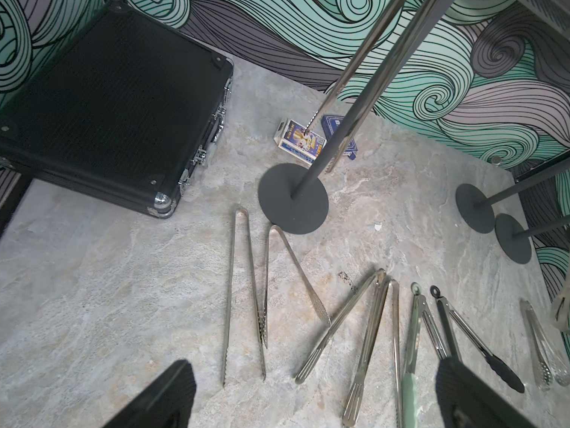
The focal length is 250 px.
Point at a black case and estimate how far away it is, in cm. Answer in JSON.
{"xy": [112, 123], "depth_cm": 35.2}
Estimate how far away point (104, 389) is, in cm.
31.0
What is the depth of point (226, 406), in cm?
34.9
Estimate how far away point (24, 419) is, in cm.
27.9
